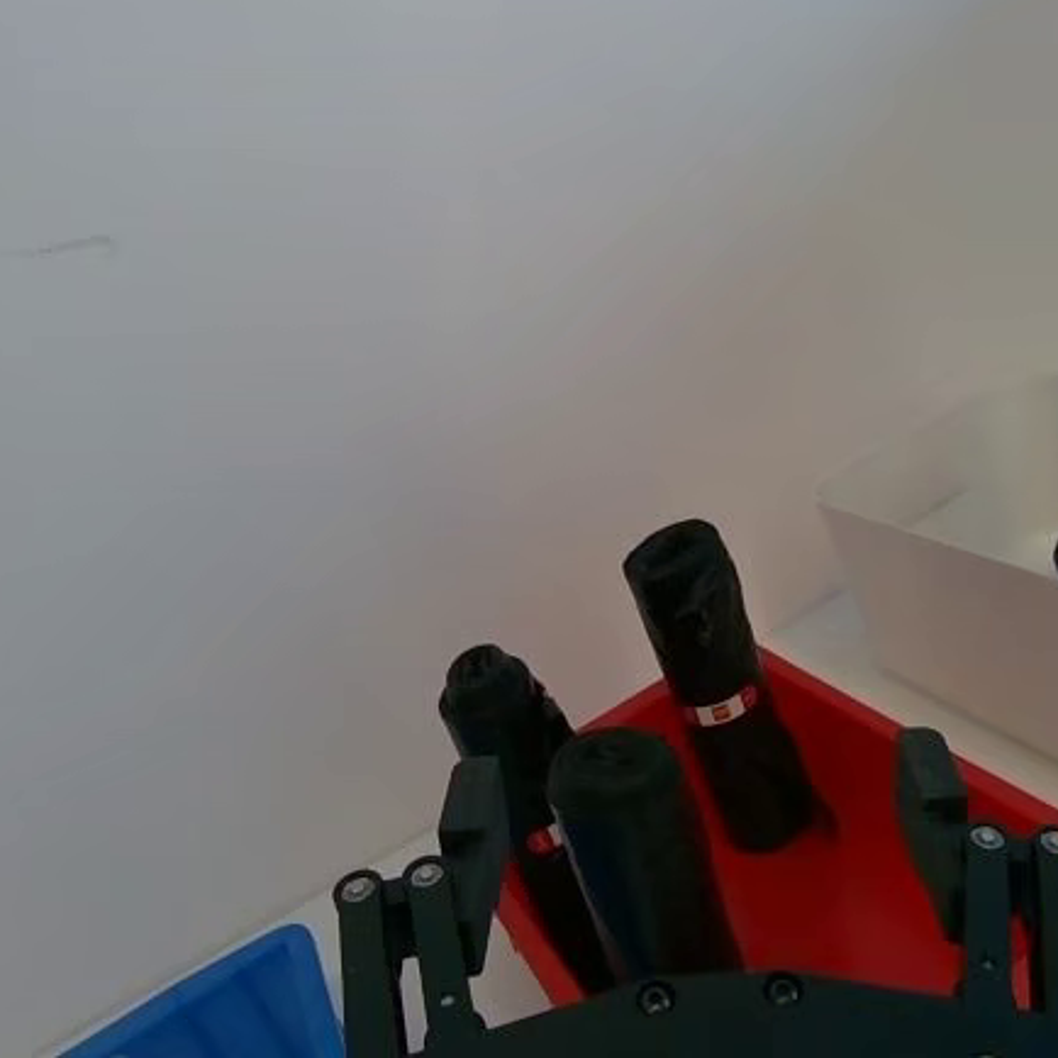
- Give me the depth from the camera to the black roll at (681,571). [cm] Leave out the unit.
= 39.3
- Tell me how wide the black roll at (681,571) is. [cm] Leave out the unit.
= 3.8
